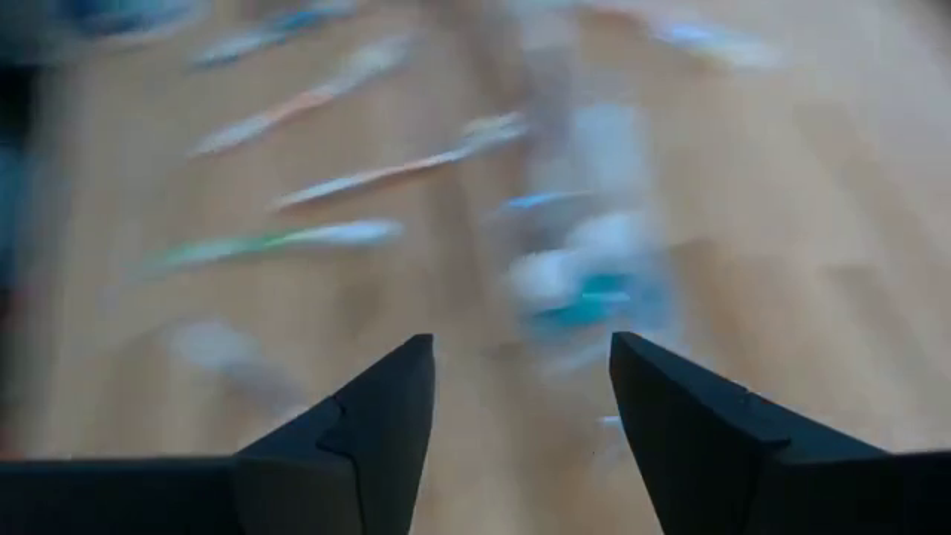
If I want the jaws centered on the toothbrush at 381,57 vertically in the wrist view, how far up or down do I go?
A. up: 0.079 meters
B. down: 0.079 meters
-> A
How far away along the pointing direction is the toothbrush at 381,57 from the gripper fingertips?
A. 0.346 meters
B. 0.494 meters
C. 1.012 meters
D. 0.708 meters
-> A
Does the end effector need a leftward or rightward shift to align with the toothbrush at 381,57?
A. right
B. left
-> B
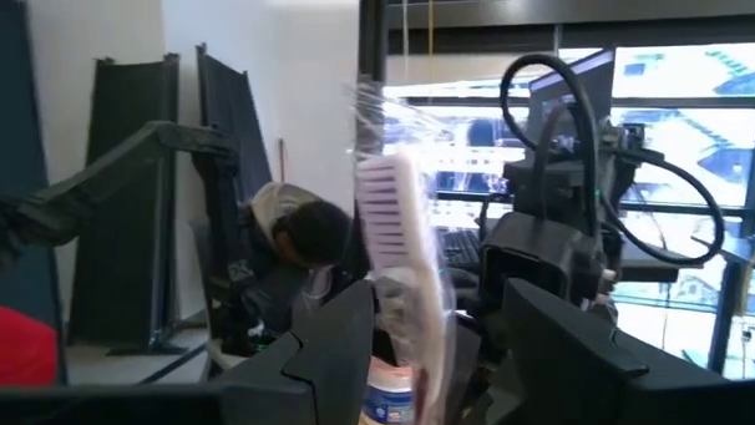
If I want the jaws centered on the toothbrush at 396,249 vertically in the wrist view, how far up or down do I go?
-> up: 0.006 meters
How far away along the pointing direction is the toothbrush at 396,249 from the gripper fingertips?
A. 0.031 meters
B. 0.066 meters
C. 0.142 meters
D. 0.014 meters
-> D
Does the end effector need a leftward or rightward shift to align with the toothbrush at 396,249?
A. right
B. left
-> B
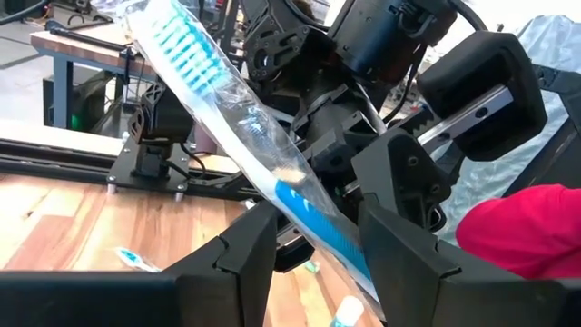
If I want the jaws centered on the white cap at 349,312 vertically in the wrist view, how far up or down do I go?
A. up: 0.194 meters
B. down: 0.194 meters
-> B
How far away along the pointing direction is the white cap at 349,312 from the gripper fingertips?
A. 0.141 meters
B. 0.287 meters
-> A
Does the end effector need a leftward or rightward shift to align with the white cap at 349,312?
A. left
B. right
-> B
